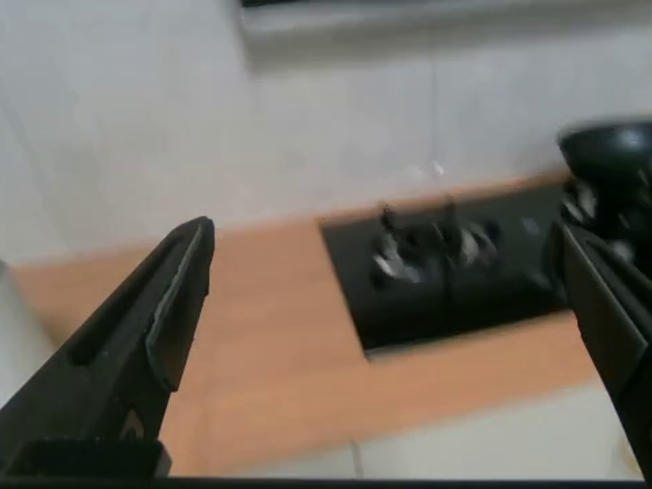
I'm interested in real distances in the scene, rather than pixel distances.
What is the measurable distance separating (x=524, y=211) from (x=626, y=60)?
0.489 meters

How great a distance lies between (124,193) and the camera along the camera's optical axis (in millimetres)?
916

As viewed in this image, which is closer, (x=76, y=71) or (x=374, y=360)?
(x=374, y=360)

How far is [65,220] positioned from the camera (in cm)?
92.3

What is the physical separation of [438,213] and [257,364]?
48.5 centimetres

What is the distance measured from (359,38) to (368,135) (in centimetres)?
19.2

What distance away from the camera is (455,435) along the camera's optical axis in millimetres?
510

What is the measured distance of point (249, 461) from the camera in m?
0.451

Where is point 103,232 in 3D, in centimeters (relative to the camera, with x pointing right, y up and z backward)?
(-45.8, 2.4, -94.7)

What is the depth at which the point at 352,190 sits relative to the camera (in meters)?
1.008

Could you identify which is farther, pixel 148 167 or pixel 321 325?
pixel 148 167

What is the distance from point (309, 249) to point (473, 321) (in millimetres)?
332

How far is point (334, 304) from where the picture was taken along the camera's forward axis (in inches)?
25.94

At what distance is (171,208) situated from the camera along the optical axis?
37.34 inches

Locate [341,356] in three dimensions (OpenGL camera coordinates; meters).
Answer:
(0.021, -0.142, -0.562)

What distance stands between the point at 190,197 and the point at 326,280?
15.57 inches

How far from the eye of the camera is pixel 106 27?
0.774m

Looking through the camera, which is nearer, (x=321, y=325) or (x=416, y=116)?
(x=321, y=325)

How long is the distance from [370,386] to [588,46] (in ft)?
3.006

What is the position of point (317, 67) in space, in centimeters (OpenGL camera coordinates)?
(-1.6, 34.4, -86.4)

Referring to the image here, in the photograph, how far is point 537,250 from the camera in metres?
0.726
